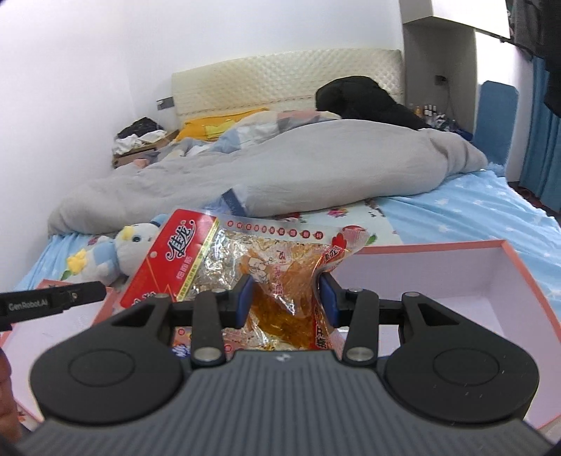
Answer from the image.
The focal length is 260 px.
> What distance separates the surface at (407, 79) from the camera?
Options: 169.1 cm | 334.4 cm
169.1 cm
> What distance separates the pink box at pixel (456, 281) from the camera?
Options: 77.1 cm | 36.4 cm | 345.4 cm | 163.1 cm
36.4 cm
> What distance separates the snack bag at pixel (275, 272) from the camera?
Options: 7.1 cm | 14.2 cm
14.2 cm
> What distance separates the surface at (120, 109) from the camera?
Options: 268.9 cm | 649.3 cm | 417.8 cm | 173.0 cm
173.0 cm
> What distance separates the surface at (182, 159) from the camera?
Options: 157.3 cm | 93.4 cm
93.4 cm
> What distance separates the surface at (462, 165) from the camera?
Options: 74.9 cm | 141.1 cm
74.9 cm
